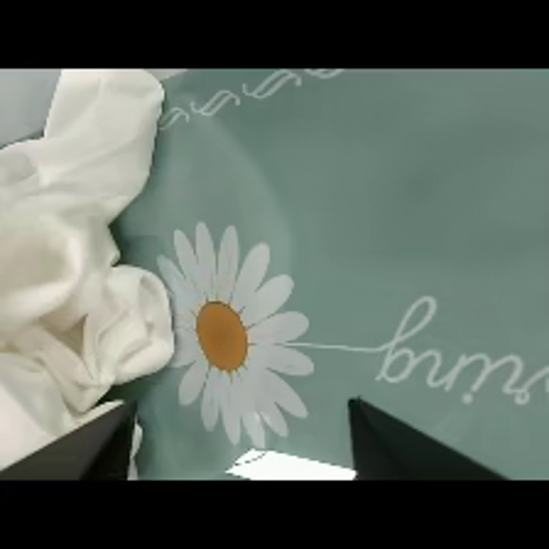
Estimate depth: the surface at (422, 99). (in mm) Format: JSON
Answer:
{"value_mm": 205}
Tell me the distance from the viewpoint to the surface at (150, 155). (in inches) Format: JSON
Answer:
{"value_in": 12.4}
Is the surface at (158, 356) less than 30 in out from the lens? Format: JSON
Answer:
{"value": true}
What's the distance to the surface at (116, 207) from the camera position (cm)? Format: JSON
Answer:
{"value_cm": 33.3}
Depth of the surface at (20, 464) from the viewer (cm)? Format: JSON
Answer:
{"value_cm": 13.9}
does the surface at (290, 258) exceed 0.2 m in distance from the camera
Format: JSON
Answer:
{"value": true}
